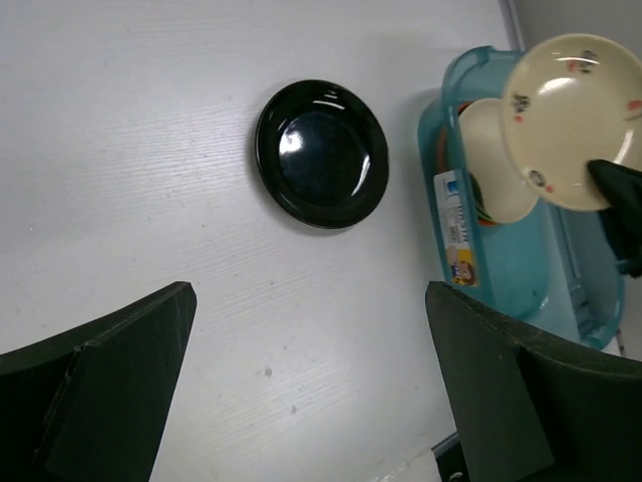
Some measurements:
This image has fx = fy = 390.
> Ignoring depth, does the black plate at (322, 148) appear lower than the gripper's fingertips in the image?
no
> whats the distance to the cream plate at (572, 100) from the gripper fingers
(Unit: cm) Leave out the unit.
33.0
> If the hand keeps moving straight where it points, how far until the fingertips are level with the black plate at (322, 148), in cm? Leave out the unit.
24.6
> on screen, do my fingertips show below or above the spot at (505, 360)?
above
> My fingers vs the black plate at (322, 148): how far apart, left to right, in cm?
right: 0.5
